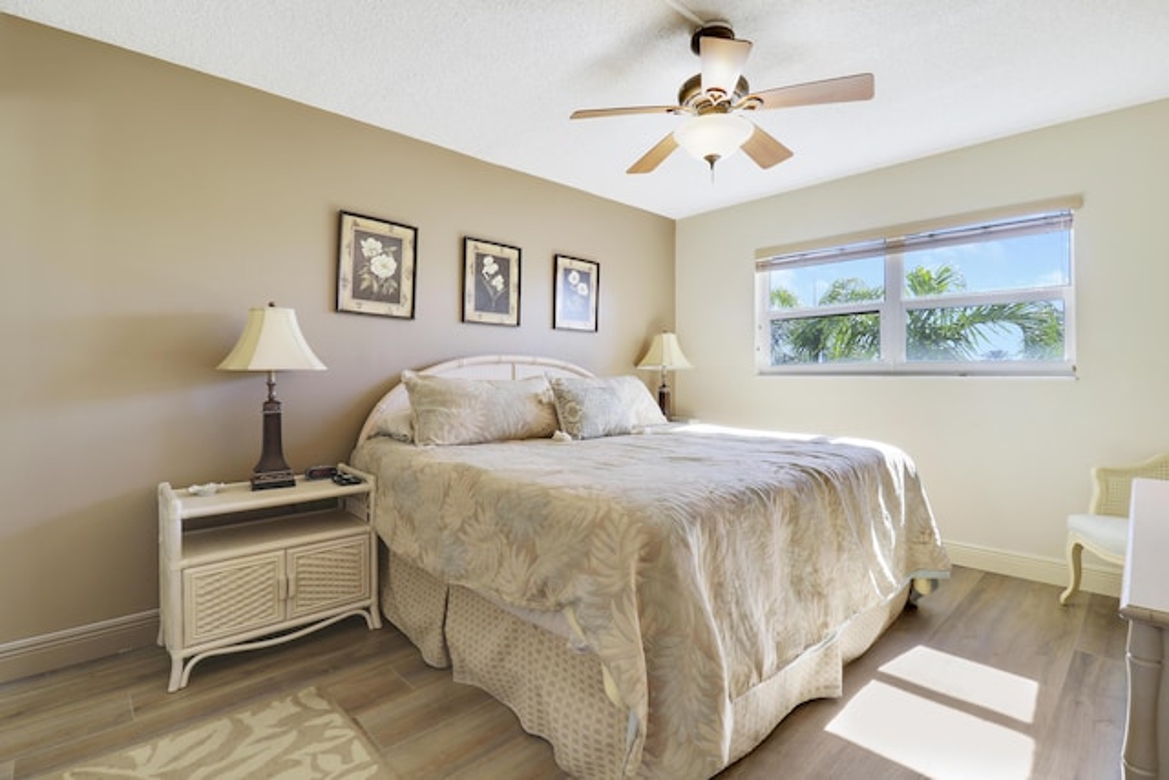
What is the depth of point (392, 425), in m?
2.594
